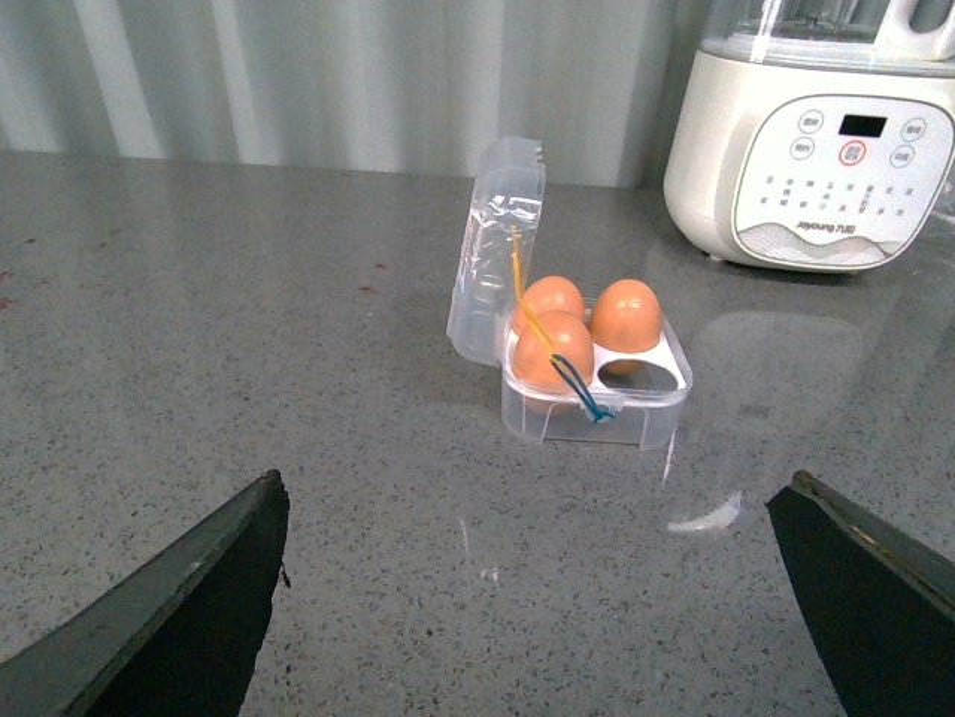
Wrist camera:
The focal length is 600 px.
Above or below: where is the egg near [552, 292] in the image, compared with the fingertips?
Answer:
above
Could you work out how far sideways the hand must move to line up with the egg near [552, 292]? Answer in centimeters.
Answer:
3.5 cm to the right
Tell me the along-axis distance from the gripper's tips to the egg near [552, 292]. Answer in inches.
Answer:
roughly 9.3 in
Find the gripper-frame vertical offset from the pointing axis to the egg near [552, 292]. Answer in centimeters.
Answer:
6.3 cm down
